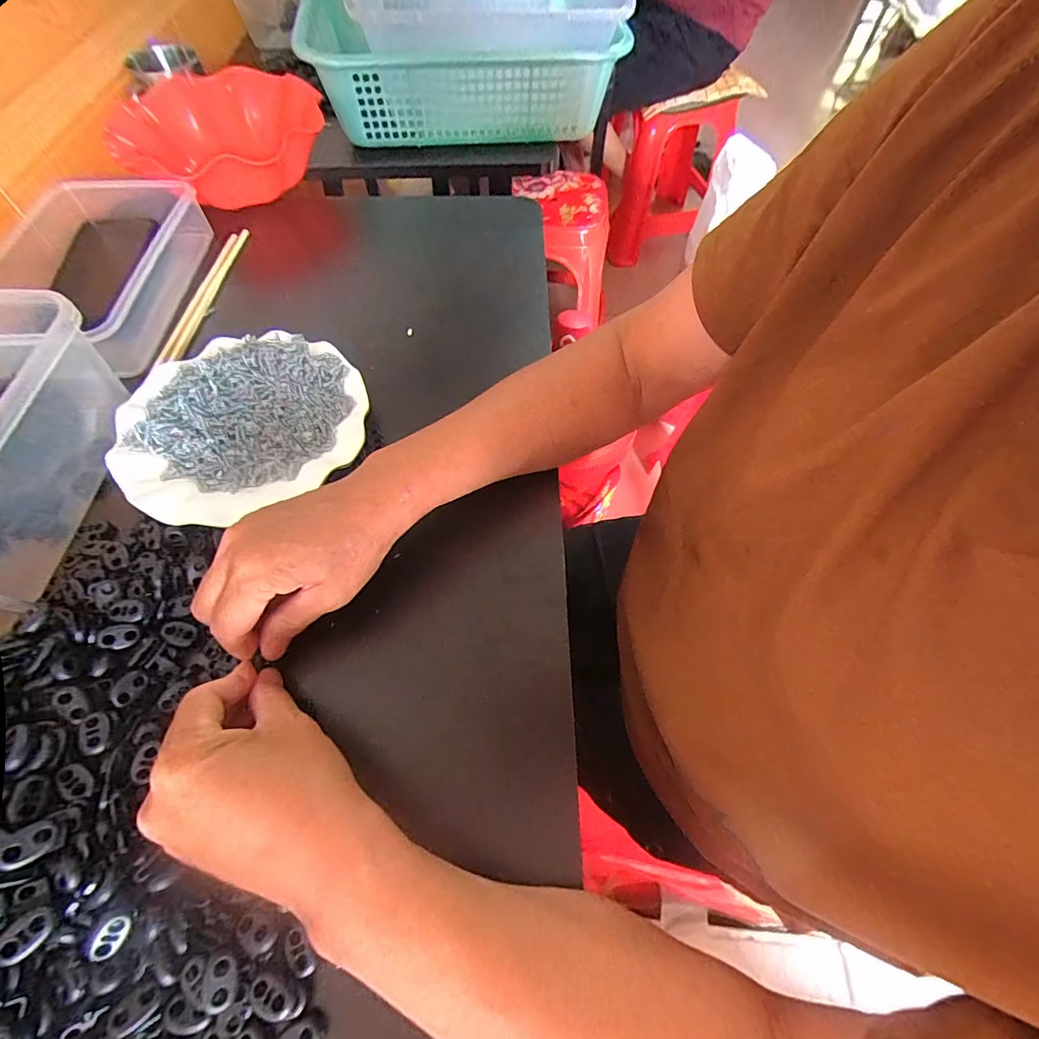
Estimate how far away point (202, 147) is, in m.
0.529
